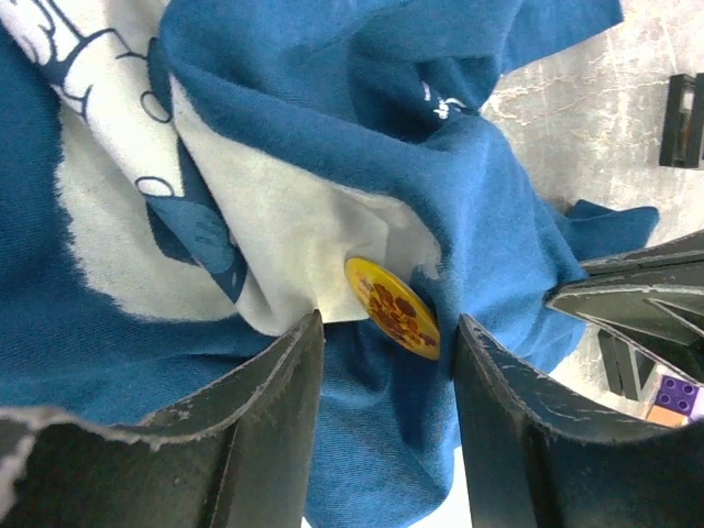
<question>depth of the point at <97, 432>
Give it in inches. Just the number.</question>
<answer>1.6</answer>
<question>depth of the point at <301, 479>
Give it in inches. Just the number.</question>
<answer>4.3</answer>
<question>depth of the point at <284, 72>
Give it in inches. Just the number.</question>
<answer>5.4</answer>
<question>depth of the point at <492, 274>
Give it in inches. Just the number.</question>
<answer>6.3</answer>
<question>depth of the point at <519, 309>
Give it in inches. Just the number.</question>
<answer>6.9</answer>
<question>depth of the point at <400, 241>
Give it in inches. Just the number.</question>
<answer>5.4</answer>
